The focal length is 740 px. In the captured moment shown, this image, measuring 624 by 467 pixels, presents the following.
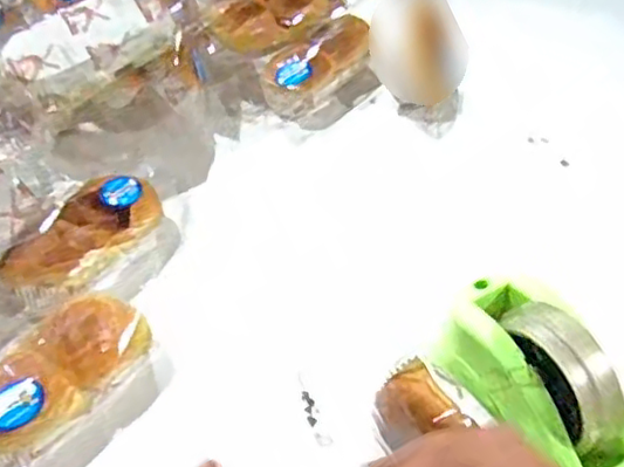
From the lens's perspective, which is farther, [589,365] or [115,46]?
[115,46]

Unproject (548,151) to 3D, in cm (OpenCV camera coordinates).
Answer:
(23.4, -8.1, 72.8)

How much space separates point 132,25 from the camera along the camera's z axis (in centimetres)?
62.5

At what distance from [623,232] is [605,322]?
0.111 m

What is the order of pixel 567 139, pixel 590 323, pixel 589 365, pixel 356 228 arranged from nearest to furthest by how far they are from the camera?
pixel 589 365 → pixel 590 323 → pixel 356 228 → pixel 567 139

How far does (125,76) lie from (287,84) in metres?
0.157

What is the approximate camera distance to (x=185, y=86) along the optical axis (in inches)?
28.29

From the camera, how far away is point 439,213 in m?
0.684

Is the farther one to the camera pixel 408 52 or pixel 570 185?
pixel 408 52

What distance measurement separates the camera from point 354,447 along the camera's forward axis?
0.507m

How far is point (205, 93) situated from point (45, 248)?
0.267 m

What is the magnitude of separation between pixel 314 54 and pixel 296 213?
7.03 inches

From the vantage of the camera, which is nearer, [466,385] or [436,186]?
[466,385]

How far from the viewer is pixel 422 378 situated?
0.463 m

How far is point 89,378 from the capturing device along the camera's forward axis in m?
0.504

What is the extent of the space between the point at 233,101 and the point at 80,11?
7.64 inches

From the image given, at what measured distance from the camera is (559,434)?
0.427 m

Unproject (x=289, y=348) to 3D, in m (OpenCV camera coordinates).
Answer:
(-0.017, 0.088, 0.569)

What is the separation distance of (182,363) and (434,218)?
26.6cm

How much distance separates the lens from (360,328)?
1.894ft

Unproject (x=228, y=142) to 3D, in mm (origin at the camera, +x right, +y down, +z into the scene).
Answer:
(-81, -89, 728)

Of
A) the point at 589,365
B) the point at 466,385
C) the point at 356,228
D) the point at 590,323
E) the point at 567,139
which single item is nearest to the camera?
the point at 589,365

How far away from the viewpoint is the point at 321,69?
2.450ft
